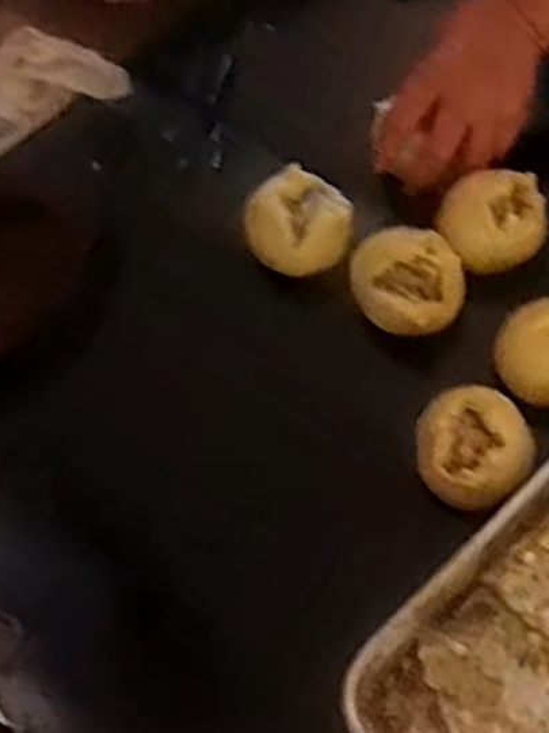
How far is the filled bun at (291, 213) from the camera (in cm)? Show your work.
Endpoints: (297, 163), (297, 278)
Physical size: about 8.4 cm
Size in the image = 278 - 163 = 115 px
Focal length: about 960 px
Distance = focal length * physical size / size in the image = 960 * 8.4 / 115 = 70.1 cm
